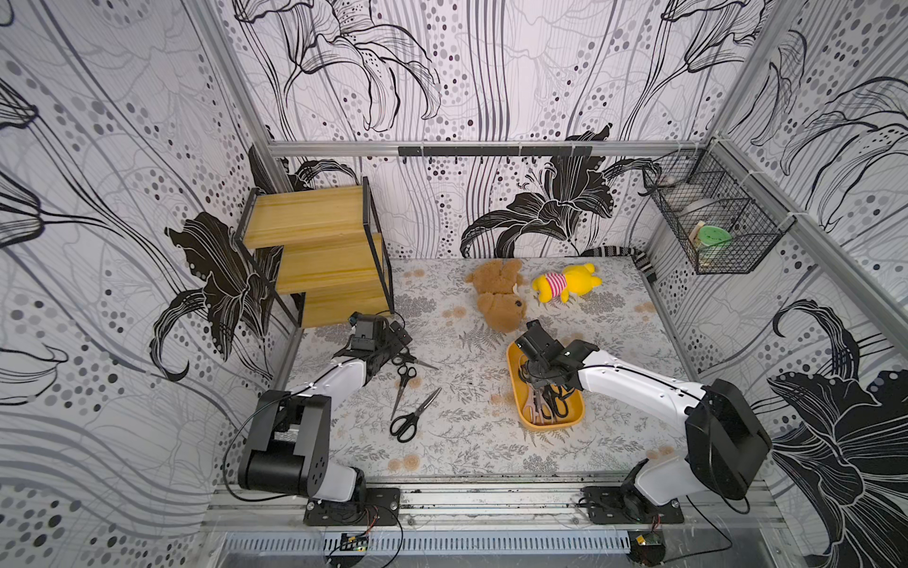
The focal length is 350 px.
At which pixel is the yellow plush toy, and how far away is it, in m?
(546, 287), 1.073 m
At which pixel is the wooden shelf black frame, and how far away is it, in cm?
(333, 268), 98.8 cm
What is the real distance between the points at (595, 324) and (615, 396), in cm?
52.8
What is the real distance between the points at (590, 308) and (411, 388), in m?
0.606
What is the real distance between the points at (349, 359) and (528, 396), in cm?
47.6
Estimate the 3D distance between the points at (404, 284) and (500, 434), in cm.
57.4
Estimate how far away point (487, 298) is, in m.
1.004
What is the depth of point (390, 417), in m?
0.885
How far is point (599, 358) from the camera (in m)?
0.587
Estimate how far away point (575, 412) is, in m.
0.873
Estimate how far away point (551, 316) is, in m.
1.080
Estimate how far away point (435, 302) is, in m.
1.121
